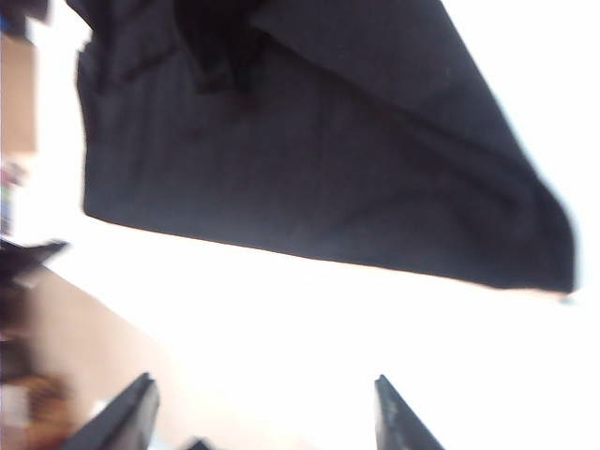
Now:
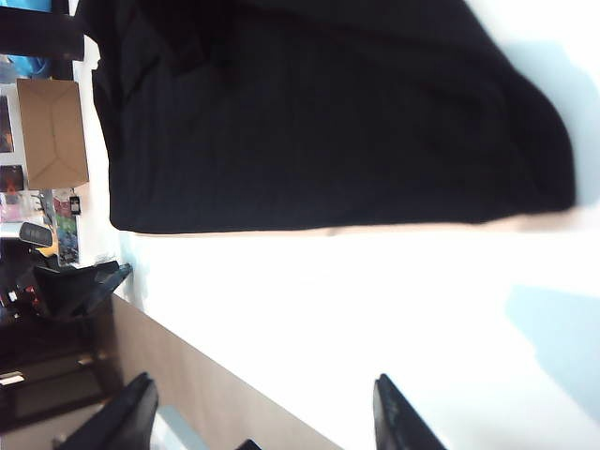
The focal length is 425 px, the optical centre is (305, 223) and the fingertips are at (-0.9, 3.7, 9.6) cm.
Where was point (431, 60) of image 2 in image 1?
[467, 151]
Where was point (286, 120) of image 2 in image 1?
[310, 157]
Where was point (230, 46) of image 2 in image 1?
[254, 72]
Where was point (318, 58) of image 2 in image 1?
[352, 114]
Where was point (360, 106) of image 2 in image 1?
[391, 167]
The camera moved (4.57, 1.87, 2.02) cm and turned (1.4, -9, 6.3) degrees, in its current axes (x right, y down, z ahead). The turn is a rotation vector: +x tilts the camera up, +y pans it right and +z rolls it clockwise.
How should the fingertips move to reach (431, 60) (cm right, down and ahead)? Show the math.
Match in image 1: (467, 151)
Lens distortion: small
With the camera's turn undone = (467, 151) rotated by (-1.4, 9, -6.3) degrees = (539, 134)
Parallax in x = 539 - 431 = 108 px
Pixels from centre = 539 - 305 = 234 px
Depth = (focal length * move right - pixels from centre * move ahead) / parallax = (425 * 4.57 - 234 * 2.02) / 108 = (1942.25 - 472.68) / 108 = 1469.57 / 108 = 13.6 cm
Right of the camera = (x - centre x) * depth / focal length = (431 - 305) * 13.6 / 425 = 4.0 cm
Down from the camera = (y - centre y) * depth / focal length = (60 - 223) * 13.6 / 425 = -5.2 cm
Offset = (right, down, depth) - fingertips = (4.0, -5.2, 13.6) - (-0.9, 3.7, 9.6) = (4.9, -8.9, 4.0) cm
If I closed now, would that point be between the fingertips? no
